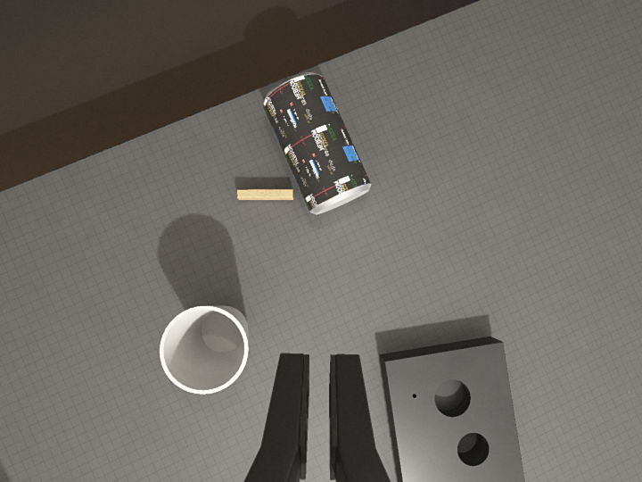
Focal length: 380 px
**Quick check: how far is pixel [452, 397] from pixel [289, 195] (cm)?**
27.2 centimetres

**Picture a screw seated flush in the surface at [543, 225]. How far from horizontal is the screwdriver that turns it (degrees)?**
90°

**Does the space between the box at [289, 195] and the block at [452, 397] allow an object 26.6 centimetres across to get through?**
No

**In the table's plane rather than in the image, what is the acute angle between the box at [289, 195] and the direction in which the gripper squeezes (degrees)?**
2°

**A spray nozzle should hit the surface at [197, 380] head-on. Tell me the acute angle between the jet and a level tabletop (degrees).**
8°

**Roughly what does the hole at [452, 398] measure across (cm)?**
3.7 centimetres

